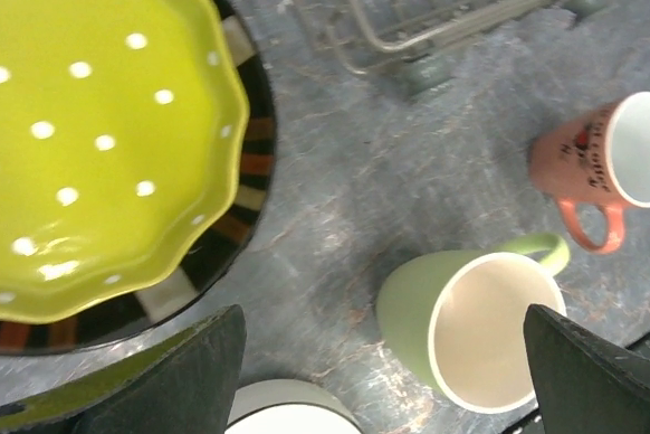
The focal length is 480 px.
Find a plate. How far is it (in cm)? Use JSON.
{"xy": [117, 319], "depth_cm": 24.5}
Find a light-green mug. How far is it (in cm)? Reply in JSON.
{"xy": [470, 366], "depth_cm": 28.3}
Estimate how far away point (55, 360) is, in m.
0.26
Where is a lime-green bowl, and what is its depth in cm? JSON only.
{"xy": [78, 101], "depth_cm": 23.1}
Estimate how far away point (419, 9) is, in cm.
32.1
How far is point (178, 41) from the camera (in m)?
0.24
